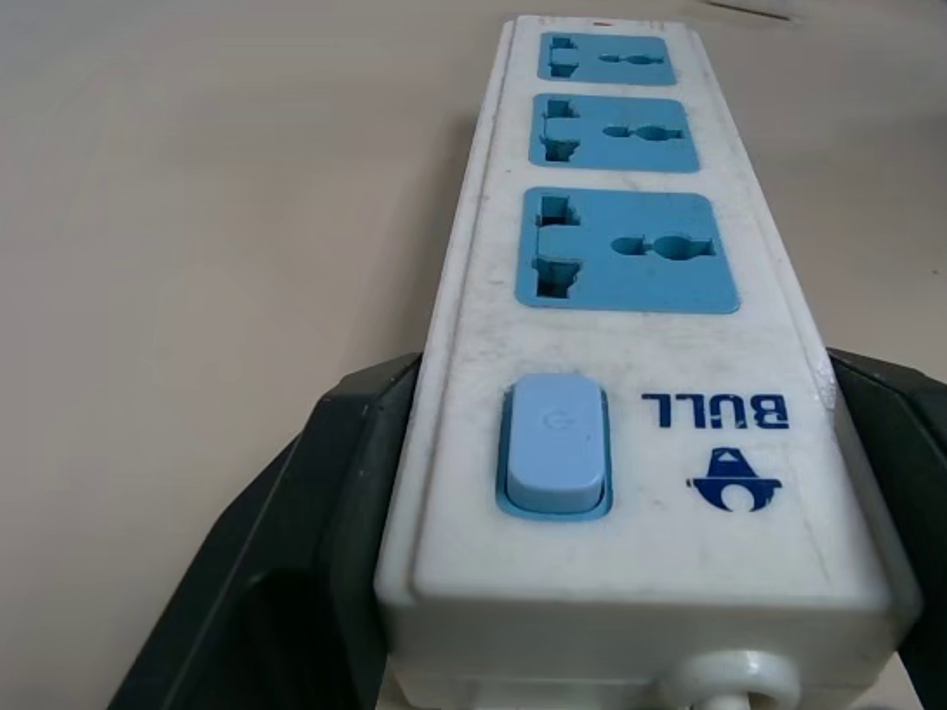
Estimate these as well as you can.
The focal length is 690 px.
Prompt: how wide the blue switch near [555, 460] is? Measure in cm.
Response: 1.1 cm.

Prompt: I want to know how far the blue switch near [555, 460] is from the camera. Measure in cm.
Response: 7.3 cm.

